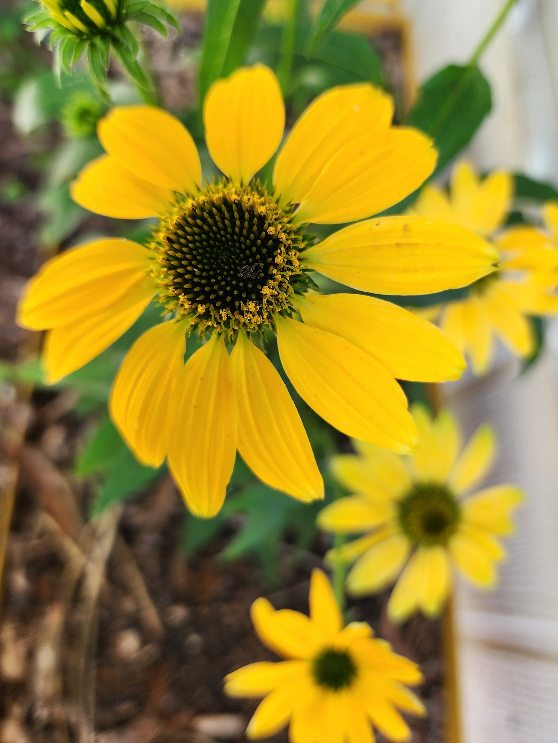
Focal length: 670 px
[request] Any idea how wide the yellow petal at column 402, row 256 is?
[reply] 1.5 centimeters
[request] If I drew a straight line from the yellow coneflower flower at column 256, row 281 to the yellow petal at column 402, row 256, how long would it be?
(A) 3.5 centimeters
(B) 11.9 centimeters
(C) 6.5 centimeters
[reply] A
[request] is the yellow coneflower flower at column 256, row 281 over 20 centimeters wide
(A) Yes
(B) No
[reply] B
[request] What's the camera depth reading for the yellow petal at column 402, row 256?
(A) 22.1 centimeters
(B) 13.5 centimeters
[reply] B
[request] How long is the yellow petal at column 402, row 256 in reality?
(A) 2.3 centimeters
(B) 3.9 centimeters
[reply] B
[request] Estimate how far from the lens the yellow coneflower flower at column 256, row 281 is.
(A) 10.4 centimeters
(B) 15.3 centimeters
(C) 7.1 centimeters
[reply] B
